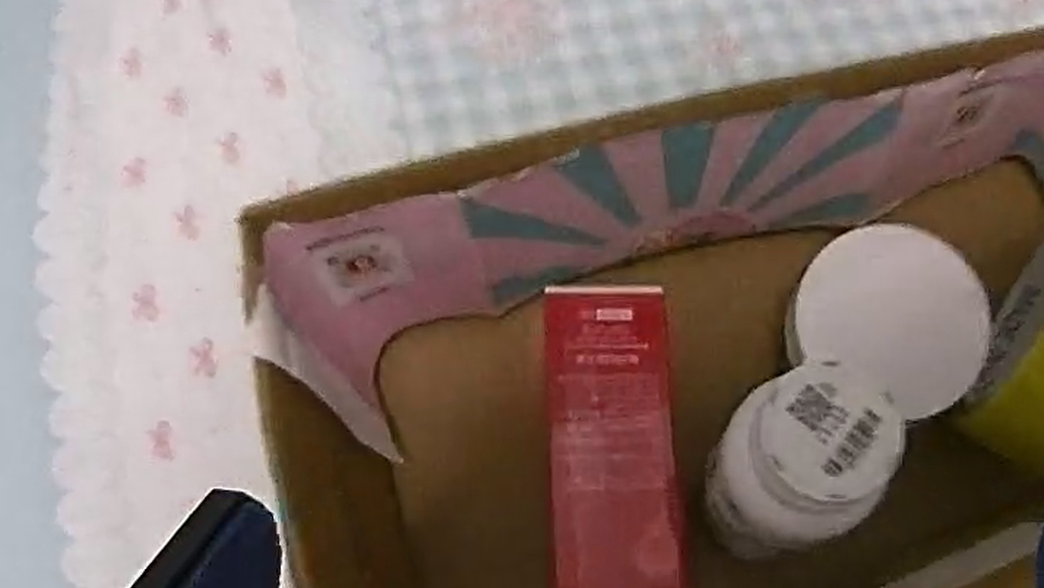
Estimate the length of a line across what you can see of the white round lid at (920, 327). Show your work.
True size: about 6.5 cm
Edges: (807, 270), (983, 359)
Size in pixels = sqrt((983 - 807)^2 + (359 - 270)^2) = 197 px
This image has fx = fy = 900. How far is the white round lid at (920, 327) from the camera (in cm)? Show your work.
Distance = focal length * true size / size in pixels = 900 * 6.5 / 197 = 29.7 cm
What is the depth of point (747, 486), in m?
0.229
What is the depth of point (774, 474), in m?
0.216
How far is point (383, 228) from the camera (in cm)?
24.2
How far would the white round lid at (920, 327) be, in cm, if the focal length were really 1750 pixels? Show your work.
Distance = focal length * true size / size in pixels = 1750 * 6.5 / 197 = 57.7 cm
